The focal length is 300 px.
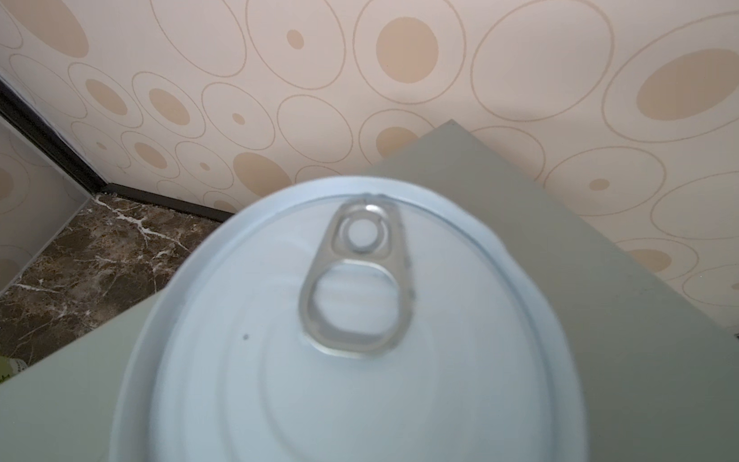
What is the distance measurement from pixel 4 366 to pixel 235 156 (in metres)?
0.45

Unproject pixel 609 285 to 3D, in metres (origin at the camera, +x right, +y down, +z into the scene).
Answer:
(0.095, 0.020, 0.123)

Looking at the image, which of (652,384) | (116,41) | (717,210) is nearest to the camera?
(652,384)

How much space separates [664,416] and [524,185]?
0.09 m

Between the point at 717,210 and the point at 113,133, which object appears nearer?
the point at 717,210

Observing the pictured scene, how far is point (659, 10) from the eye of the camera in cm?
20.7

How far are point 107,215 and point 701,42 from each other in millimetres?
844

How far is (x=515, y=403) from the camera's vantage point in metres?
0.10

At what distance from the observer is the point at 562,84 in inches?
10.31

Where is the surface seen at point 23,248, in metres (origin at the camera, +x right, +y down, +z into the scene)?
(-0.670, 0.031, 0.561)

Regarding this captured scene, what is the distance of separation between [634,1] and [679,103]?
0.10 meters

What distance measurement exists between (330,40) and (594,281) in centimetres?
27.9

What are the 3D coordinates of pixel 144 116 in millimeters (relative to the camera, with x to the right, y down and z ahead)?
(-350, -167, 448)

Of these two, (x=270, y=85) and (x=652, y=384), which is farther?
(x=270, y=85)

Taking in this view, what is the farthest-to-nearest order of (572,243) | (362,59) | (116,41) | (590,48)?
1. (116,41)
2. (362,59)
3. (590,48)
4. (572,243)

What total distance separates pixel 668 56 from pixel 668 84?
0.93 inches

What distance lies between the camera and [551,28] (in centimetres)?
23.1

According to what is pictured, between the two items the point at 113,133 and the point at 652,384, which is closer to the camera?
the point at 652,384

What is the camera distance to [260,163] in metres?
0.47

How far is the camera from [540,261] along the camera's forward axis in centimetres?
12.9

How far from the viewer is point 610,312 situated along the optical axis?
0.387 ft

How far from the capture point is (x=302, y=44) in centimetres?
29.3

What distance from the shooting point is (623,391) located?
0.344ft
